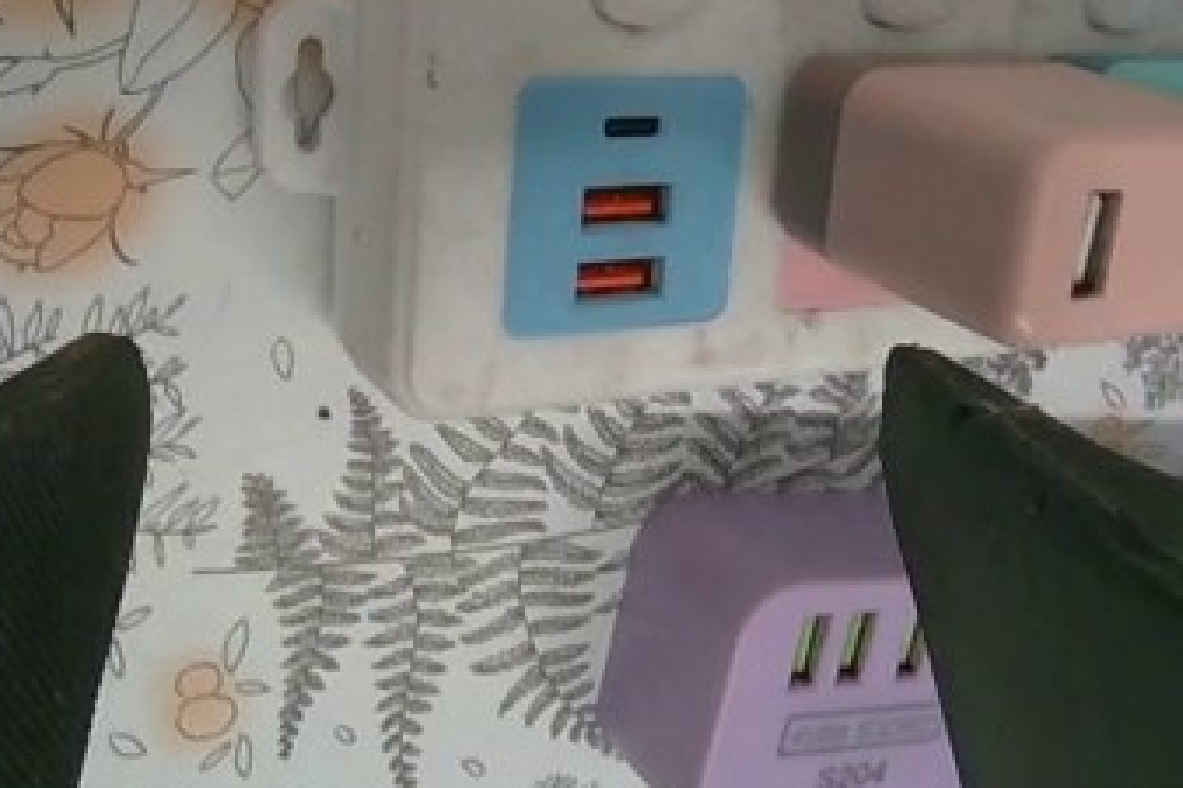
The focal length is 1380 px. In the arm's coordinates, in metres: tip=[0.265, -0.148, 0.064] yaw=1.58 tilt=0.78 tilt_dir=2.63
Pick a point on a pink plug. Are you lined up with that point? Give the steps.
Pink plug: pixel (1037, 197)
Spot straight below the gripper: (428, 311)
Gap right in the picture ≈ 0.052 m
Gap up in the picture ≈ 0.018 m
Picture right, in the arm's axes = (cos(yaw), sin(yaw)) = (cos(1.58), sin(1.58)) = (-0.009, 1.000)
Picture up, in the arm's axes = (-sin(yaw), cos(yaw)) = (-1.000, -0.009)
Move = gap right · picture right + gap up · picture up = 0.052 · (-0.009, 1.000) + 0.018 · (-1.000, -0.009) = (-0.018, 0.052) m
Target = tip + move = (0.265, -0.148) + (-0.018, 0.052) = (0.247, -0.096) m
Distance to move = √((-0.018)² + 0.052²) = 0.055 m
Lined up (within 0.02 m)? 0.055 ≥ 0.02, so no
